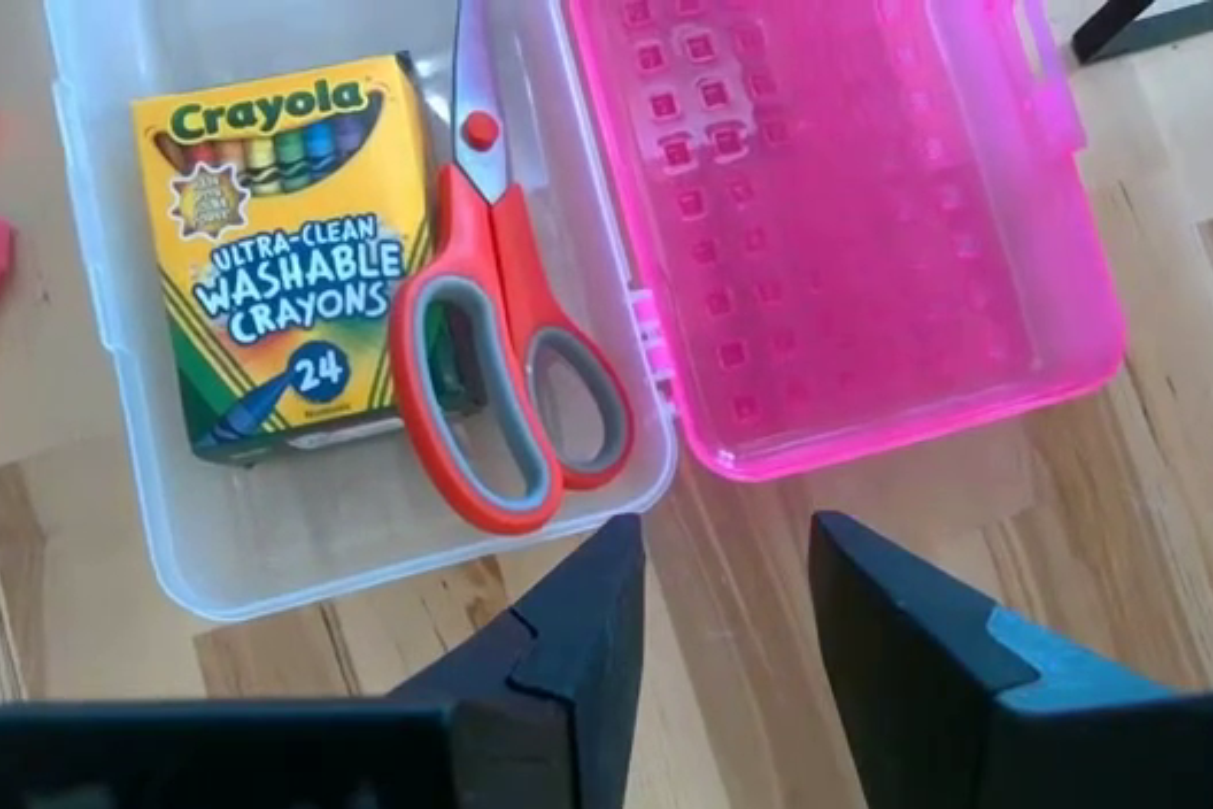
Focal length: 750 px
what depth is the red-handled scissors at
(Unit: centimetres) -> approximately 19.7 cm
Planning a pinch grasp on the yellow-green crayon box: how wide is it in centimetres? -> approximately 7.1 cm
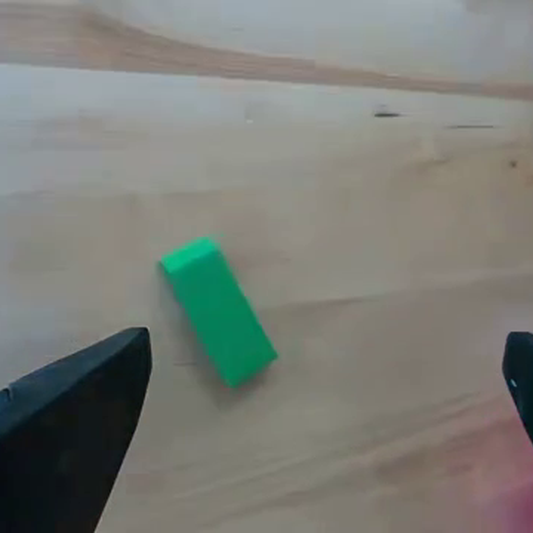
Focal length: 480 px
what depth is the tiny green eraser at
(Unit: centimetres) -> approximately 16.2 cm
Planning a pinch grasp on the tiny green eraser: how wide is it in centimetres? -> approximately 2.0 cm
